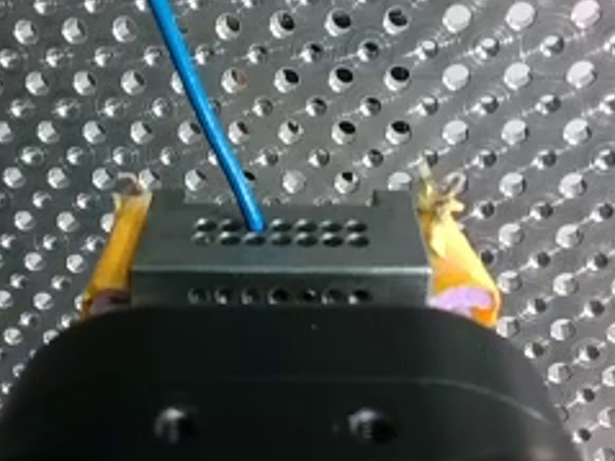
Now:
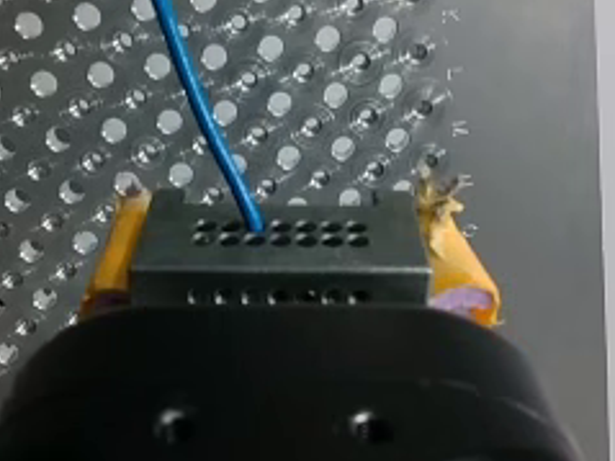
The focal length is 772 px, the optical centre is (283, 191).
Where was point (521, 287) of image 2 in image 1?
out of view
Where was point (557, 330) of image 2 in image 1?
out of view
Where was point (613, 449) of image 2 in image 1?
out of view
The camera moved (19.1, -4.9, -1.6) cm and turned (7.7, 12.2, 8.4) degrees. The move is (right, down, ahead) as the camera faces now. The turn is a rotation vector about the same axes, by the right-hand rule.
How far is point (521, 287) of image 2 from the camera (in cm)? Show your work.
Same point in image 1: out of view, so can't triangulate
Estimated depth ≈ 33.1 cm
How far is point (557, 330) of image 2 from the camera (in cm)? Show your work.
Same point in image 1: out of view, so can't triangulate
Estimated depth ≈ 33.8 cm
